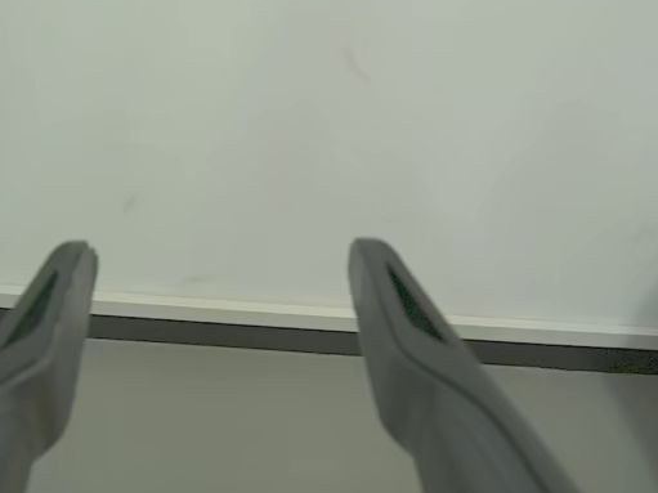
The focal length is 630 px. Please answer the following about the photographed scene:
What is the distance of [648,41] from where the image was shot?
625 mm

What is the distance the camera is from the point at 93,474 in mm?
613

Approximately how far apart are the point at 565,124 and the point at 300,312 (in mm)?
347

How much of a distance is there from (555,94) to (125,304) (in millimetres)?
511

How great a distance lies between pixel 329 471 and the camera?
678 mm

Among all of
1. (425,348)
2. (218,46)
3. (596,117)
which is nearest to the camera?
(425,348)

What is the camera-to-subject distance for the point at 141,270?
0.712m

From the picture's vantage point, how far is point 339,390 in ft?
2.534

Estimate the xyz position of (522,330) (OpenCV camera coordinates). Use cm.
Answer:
(22.8, 9.9, 81.9)

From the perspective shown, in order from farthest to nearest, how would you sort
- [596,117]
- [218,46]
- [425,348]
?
[596,117] > [218,46] > [425,348]

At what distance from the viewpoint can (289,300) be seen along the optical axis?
0.765 meters

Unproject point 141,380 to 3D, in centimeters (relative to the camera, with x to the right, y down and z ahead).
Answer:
(-21.9, 15.8, 72.2)

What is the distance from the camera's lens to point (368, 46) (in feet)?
1.934

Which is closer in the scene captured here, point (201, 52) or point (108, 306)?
point (201, 52)

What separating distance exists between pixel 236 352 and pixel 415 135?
0.345 metres

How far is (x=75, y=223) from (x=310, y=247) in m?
0.266

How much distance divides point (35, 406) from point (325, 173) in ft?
1.947

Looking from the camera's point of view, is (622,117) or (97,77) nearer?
(97,77)

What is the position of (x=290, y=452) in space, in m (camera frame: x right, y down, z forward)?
(-0.042, 0.220, 0.689)

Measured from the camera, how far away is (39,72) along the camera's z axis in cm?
55.6

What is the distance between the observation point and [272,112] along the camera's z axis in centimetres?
61.5

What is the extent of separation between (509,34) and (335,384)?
43.0 centimetres
